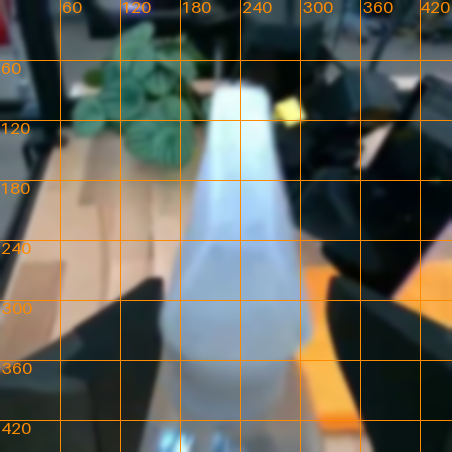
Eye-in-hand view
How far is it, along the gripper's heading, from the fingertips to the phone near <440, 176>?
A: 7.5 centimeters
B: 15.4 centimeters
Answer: B
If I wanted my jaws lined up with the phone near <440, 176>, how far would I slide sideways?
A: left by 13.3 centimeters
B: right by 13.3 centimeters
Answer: B
